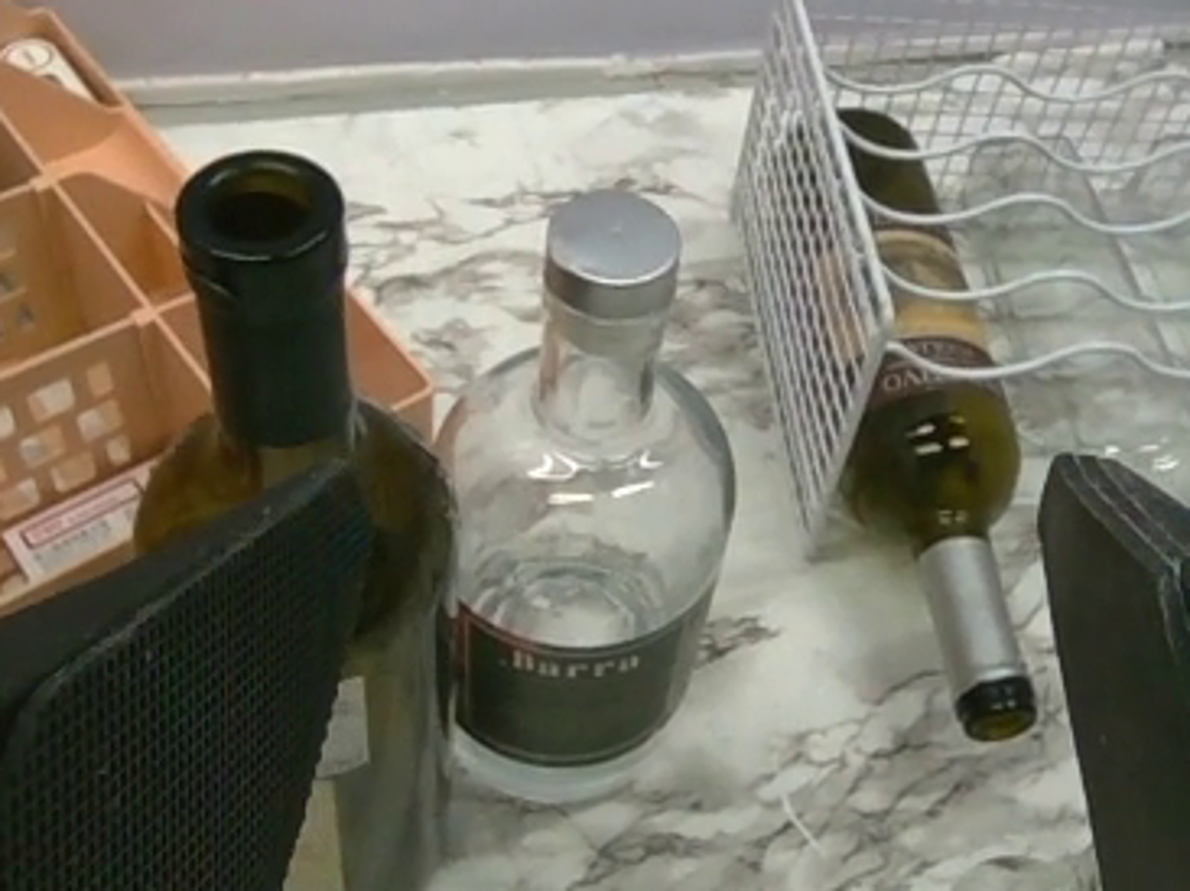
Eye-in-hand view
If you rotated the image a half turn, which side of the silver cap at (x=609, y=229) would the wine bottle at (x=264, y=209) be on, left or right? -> right
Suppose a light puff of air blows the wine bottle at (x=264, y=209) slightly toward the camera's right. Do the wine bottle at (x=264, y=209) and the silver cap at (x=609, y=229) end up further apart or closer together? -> closer together
